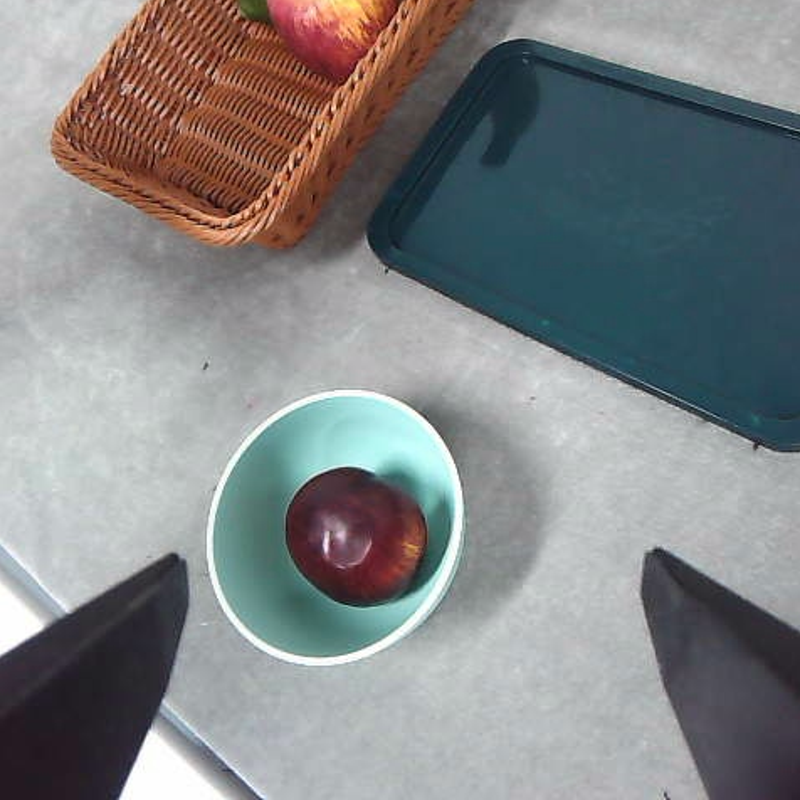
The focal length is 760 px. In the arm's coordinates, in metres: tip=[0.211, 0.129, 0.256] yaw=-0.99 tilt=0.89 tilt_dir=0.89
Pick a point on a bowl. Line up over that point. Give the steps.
Bowl: at (251, 600)
Where the gripper would land: (603, 698)
Error right in the image ≈ -0.151 m
Error up in the image ≈ 0.042 m
Image right, in the arm's axes = (cos(yaw), sin(yaw)) = (cos(-0.99), sin(-0.99)) = (0.549, -0.836)
Image up, in the arm's axes = (-sin(yaw), cos(yaw)) = (0.836, 0.549)
Move = error right × image right + error up × image up = -0.151 × (0.549, -0.836) + 0.042 × (0.836, 0.549) = (-0.048, 0.149) m
Goal = tip + move = (0.211, 0.129) + (-0.048, 0.149) = (0.163, 0.278) m
Length of the move = √((-0.048)² + 0.149²) = 0.157 m
Lined up before moving (within 0.02 m)? 0.157 ≥ 0.02, so no
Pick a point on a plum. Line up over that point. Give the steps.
Plum: at (355, 533)
Where the gripper would land: (603, 698)
Error right in the image ≈ -0.090 m
Error up in the image ≈ 0.063 m
Image right, in the arm's axes = (cos(yaw), sin(yaw)) = (cos(-0.99), sin(-0.99)) = (0.549, -0.836)
Image up, in the arm's axes = (-sin(yaw), cos(yaw)) = (0.836, 0.549)
Move = error right × image right + error up × image up = -0.090 × (0.549, -0.836) + 0.063 × (0.836, 0.549) = (0.003, 0.110) m
Goal = tip + move = (0.211, 0.129) + (0.003, 0.110) = (0.214, 0.239) m
Length of the move = √(0.003² + 0.110²) = 0.110 m
Lined up before moving (within 0.02 m)? 0.110 ≥ 0.02, so no
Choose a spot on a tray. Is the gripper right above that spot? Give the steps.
Tray: at (671, 246)
Where the gripper would land: (603, 698)
Error right in the image ≈ 0.057 m
Error up in the image ≈ 0.210 m
Image right, in the arm's axes = (cos(yaw), sin(yaw)) = (cos(-0.99), sin(-0.99)) = (0.549, -0.836)
Image up, in the arm's axes = (-sin(yaw), cos(yaw)) = (0.836, 0.549)
Move = error right × image right + error up × image up = 0.057 × (0.549, -0.836) + 0.210 × (0.836, 0.549) = (0.207, 0.068) m
Goal = tip + move = (0.211, 0.129) + (0.207, 0.068) = (0.418, 0.197) m
Length of the move = √(0.207² + 0.068²) = 0.218 m
Lined up (within 0.02 m)? 0.218 ≥ 0.02, so no
